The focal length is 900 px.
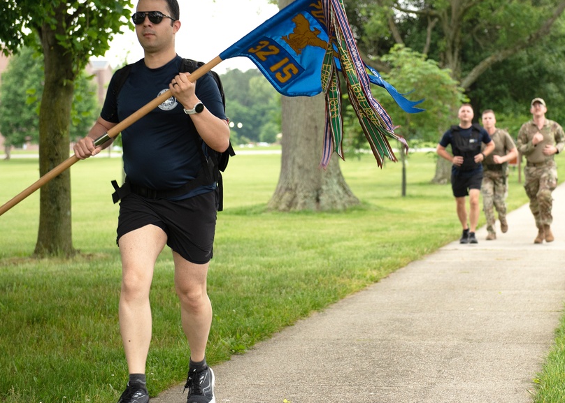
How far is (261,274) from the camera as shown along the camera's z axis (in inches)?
393

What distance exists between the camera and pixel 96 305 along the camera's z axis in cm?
786

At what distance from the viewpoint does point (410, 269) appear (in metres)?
10.5

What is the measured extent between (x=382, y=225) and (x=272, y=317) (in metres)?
9.78

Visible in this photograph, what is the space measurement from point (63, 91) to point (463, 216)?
600 centimetres

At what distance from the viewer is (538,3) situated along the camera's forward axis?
34052 millimetres

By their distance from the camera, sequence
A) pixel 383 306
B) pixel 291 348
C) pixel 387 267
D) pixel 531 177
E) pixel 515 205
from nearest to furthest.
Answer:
pixel 291 348, pixel 383 306, pixel 387 267, pixel 531 177, pixel 515 205

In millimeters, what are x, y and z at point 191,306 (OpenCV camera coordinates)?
(-485, 565, 4832)

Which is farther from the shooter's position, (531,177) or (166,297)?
(531,177)

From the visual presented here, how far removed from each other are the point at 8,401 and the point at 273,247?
8461 millimetres

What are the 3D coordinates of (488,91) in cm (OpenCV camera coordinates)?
(835, -448, 3642)

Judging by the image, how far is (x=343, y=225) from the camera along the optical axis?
55.2ft

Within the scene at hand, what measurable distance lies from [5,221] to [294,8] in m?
18.0

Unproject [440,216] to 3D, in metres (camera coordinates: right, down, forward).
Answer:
(3.39, 0.31, 19.31)

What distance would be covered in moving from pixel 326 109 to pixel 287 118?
1459 centimetres

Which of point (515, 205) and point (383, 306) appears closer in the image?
point (383, 306)

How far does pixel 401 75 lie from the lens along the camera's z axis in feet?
88.8

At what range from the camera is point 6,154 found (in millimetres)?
79040

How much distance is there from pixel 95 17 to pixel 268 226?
6.88 meters

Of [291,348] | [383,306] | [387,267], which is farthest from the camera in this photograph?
[387,267]

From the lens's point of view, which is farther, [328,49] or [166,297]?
[166,297]

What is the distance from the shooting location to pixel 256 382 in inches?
209

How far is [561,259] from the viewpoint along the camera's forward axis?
440 inches
